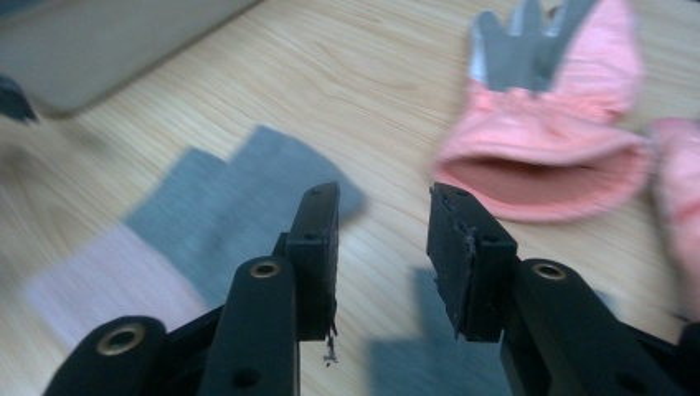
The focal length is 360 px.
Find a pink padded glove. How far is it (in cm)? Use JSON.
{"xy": [535, 154], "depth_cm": 16.8}
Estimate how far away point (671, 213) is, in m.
0.18
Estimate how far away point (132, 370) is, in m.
0.05
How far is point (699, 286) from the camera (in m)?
0.16
